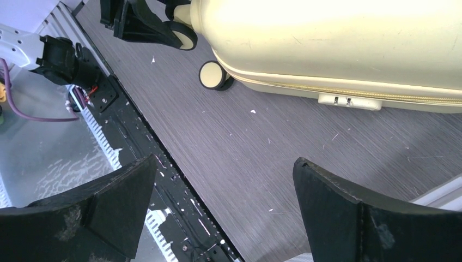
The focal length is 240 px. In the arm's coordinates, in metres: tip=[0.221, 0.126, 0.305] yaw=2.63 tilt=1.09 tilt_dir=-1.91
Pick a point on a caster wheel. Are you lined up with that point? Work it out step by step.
Caster wheel: pixel (216, 80)
Spot straight below the gripper: (275, 173)
Gap right in the picture ≈ -0.097 m
Gap up in the picture ≈ 0.170 m
Picture right, in the arm's axes = (cos(yaw), sin(yaw)) = (cos(2.63), sin(2.63)) = (-0.872, 0.490)
Picture up, in the arm's axes = (-sin(yaw), cos(yaw)) = (-0.490, -0.872)
Move = gap right × picture right + gap up × picture up = -0.097 × (-0.872, 0.490) + 0.170 × (-0.490, -0.872) = (0.001, -0.196) m
New position = tip + move = (0.221, 0.126) + (0.001, -0.196) = (0.222, -0.070) m
Distance to move = √(0.001² + (-0.196)²) = 0.196 m
Lined up (within 0.02 m)? 0.196 ≥ 0.02, so no
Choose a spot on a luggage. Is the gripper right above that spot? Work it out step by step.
Luggage: pixel (355, 54)
Spot straight below the gripper: (275, 173)
Gap right in the picture ≈ 0.104 m
Gap up in the picture ≈ 0.110 m
Picture right, in the arm's axes = (cos(yaw), sin(yaw)) = (cos(2.63), sin(2.63)) = (-0.872, 0.490)
Picture up, in the arm's axes = (-sin(yaw), cos(yaw)) = (-0.490, -0.872)
Move = gap right × picture right + gap up × picture up = 0.104 × (-0.872, 0.490) + 0.110 × (-0.490, -0.872) = (-0.145, -0.045) m
New position = tip + move = (0.221, 0.126) + (-0.145, -0.045) = (0.076, 0.081) m
Distance to move = √((-0.145)² + (-0.045)²) = 0.152 m
Lined up (within 0.02 m)? 0.152 ≥ 0.02, so no
